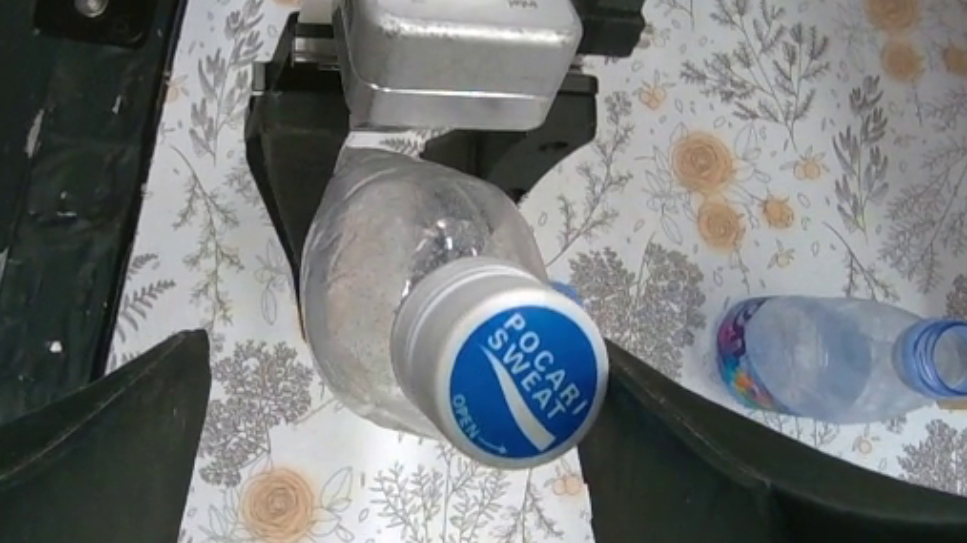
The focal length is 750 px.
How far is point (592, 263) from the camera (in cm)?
44.9
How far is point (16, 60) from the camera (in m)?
0.458
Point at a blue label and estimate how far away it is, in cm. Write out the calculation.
Pixel: (527, 368)
Opposite edges: (469, 438), (579, 327)
Span in pixels = sqrt((579 - 469)**2 + (438 - 327)**2) = 156 px
Real span ~ 2.4 cm
Depth = focal length * real span / span in pixels = 750 * 2.4 / 156 = 11.5 cm
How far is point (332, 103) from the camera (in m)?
0.187
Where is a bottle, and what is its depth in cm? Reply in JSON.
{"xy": [441, 334], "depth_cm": 11.6}
